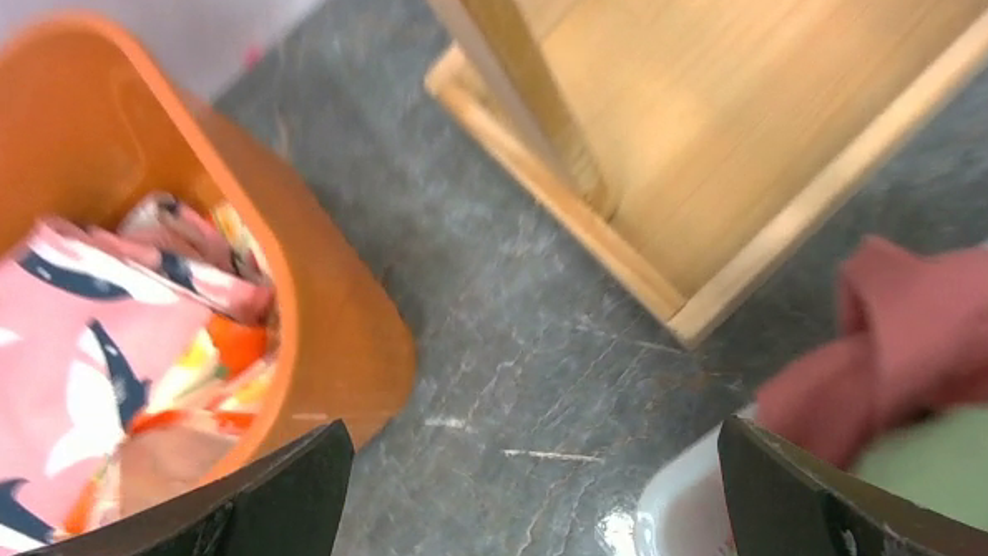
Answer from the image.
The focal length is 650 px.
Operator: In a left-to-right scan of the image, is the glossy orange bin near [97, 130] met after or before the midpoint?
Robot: before
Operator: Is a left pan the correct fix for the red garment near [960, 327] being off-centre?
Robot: no
